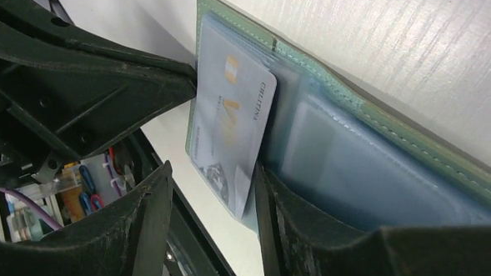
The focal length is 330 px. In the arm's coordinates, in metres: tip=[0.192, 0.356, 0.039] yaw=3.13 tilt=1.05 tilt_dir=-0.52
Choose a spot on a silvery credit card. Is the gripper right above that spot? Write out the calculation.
Silvery credit card: pixel (236, 89)
Where the gripper would land: (238, 163)
Gap right in the image ≈ -0.001 m
Gap up in the image ≈ 0.036 m
Image right, in the arm's axes = (cos(yaw), sin(yaw)) = (cos(3.13), sin(3.13)) = (-1.000, 0.012)
Image up, in the arm's axes = (-sin(yaw), cos(yaw)) = (-0.012, -1.000)
Move = gap right × image right + gap up × image up = -0.001 × (-1.000, 0.012) + 0.036 × (-0.012, -1.000) = (0.001, -0.036) m
New position = tip + move = (0.192, 0.356) + (0.001, -0.036) = (0.193, 0.320) m
Distance to move = √(0.001² + (-0.036)²) = 0.036 m
Lined up (within 0.02 m)? 0.036 ≥ 0.02, so no
